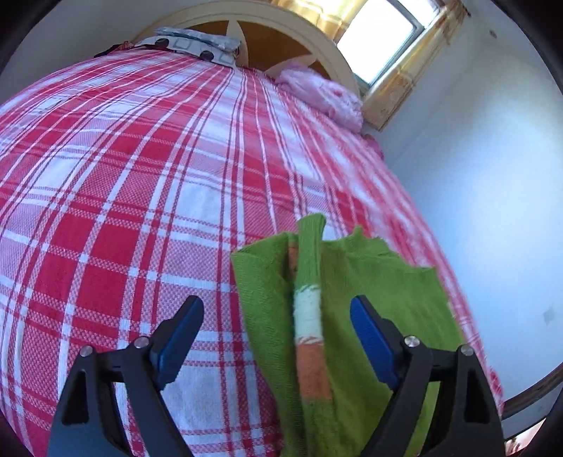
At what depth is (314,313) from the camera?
12.9 centimetres

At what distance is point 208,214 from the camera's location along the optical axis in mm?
183

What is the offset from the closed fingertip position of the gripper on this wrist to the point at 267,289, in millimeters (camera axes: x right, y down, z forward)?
(-5, -2, 10)

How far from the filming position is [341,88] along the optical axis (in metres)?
1.037

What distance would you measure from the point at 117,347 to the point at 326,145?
604 mm

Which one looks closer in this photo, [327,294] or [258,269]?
[258,269]

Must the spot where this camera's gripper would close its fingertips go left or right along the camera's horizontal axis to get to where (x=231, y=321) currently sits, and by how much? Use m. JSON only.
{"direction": "left", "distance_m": 0.030}

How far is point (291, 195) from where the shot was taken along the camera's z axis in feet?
0.885

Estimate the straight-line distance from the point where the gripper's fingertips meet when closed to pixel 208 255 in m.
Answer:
0.063

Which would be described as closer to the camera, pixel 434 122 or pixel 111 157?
pixel 111 157

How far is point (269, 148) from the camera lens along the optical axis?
1.102ft

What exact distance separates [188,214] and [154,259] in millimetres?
53

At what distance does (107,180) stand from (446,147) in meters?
2.139

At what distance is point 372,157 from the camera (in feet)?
2.889

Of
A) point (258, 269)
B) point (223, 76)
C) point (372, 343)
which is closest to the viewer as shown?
point (372, 343)

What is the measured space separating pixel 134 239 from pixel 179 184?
0.075 m

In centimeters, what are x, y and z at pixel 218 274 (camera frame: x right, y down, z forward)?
(-4.2, 2.5, 15.4)

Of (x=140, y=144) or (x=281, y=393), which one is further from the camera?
(x=140, y=144)

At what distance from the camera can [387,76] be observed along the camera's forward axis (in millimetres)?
1125

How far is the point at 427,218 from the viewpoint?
4.765ft

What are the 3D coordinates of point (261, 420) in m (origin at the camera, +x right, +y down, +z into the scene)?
(-0.009, 0.113, 0.100)

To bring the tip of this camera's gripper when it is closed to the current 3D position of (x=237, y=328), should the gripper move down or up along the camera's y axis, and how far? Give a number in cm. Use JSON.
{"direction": "down", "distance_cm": 2.5}

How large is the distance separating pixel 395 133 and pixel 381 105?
0.430 m

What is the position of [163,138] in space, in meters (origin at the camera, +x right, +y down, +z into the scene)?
(-0.136, -0.124, 0.216)

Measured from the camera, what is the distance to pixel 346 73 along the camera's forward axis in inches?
44.38

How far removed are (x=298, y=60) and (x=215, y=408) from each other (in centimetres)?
162.9

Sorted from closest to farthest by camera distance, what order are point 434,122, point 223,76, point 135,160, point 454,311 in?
1. point 135,160
2. point 454,311
3. point 223,76
4. point 434,122
